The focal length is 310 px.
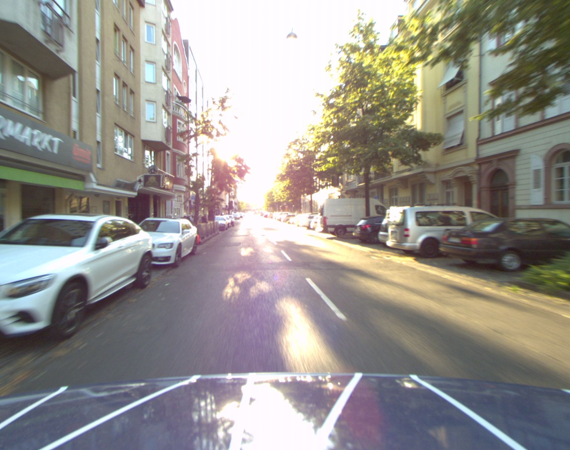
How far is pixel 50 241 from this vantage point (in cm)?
527

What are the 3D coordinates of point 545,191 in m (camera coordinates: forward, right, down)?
(14.28, 10.71, -1.44)

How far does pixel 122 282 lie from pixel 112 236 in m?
0.86

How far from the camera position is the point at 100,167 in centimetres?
1480

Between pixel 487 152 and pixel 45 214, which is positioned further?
pixel 487 152

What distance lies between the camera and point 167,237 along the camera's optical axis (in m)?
9.68

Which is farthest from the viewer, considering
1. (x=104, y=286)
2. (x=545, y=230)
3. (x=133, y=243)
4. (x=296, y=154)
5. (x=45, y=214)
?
(x=296, y=154)

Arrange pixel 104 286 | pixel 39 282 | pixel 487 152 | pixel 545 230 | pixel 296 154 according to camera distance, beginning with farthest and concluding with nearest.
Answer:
pixel 296 154, pixel 487 152, pixel 545 230, pixel 104 286, pixel 39 282

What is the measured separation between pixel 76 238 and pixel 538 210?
1734 cm

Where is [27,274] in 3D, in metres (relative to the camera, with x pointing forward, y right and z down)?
(3.62, -3.23, 0.62)

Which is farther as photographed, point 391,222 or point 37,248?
point 391,222

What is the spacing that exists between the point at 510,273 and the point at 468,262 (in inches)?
38.2

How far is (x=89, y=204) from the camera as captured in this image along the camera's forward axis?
13790 mm

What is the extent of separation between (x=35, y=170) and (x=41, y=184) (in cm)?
50

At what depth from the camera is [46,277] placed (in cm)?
363

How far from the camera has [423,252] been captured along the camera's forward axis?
37.3 ft

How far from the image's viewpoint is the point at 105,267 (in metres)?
4.85

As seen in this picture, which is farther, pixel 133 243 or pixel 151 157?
pixel 151 157

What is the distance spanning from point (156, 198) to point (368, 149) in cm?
1520

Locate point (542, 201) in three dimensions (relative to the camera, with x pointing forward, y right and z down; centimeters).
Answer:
(1442, 1068, -101)

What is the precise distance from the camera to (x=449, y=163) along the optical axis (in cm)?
2052

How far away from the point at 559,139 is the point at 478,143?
433 cm

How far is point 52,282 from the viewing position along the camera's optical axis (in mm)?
3650
